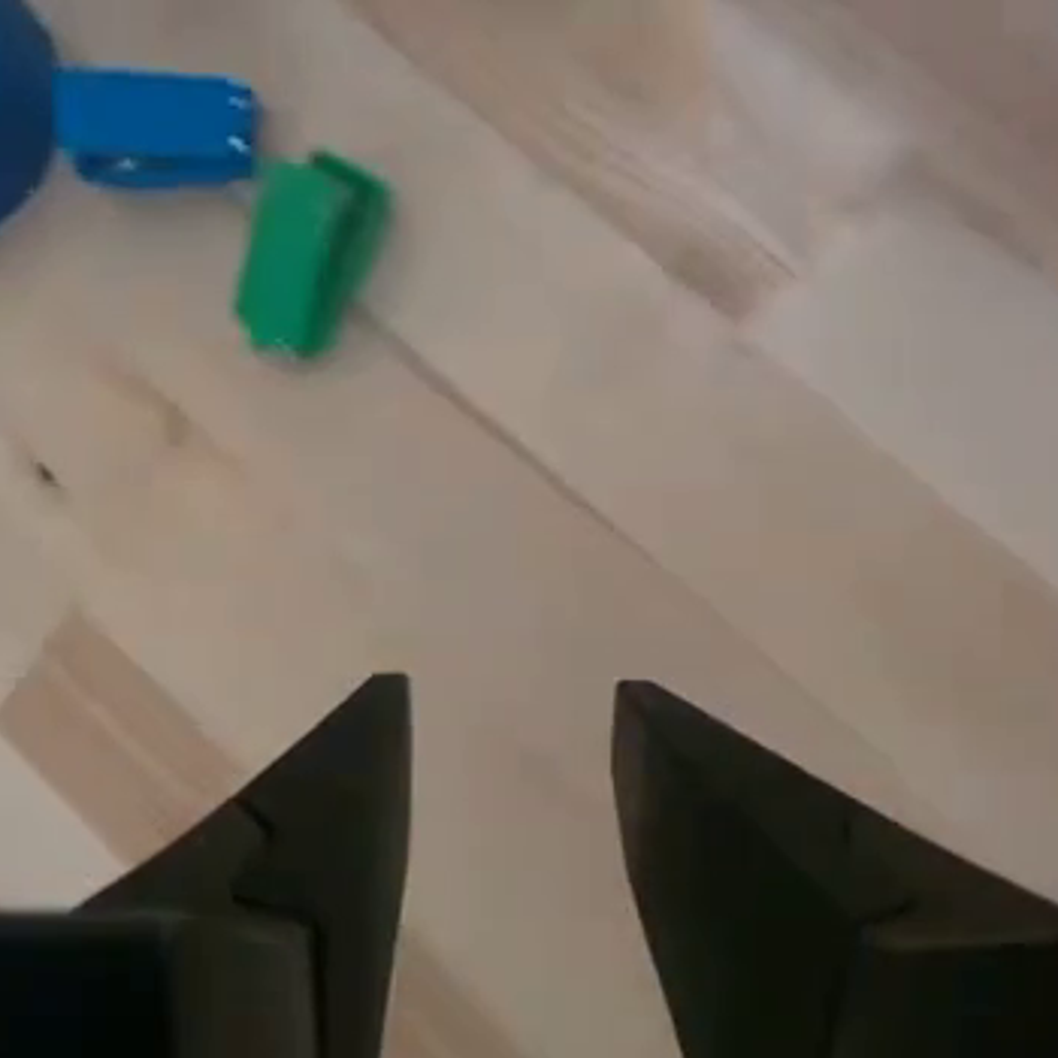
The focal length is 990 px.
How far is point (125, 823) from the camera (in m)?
0.23
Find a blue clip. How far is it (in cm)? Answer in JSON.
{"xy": [155, 131], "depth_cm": 19.3}
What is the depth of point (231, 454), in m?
0.22
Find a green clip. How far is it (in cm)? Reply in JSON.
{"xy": [321, 216], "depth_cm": 18.3}
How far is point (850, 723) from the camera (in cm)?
18.7
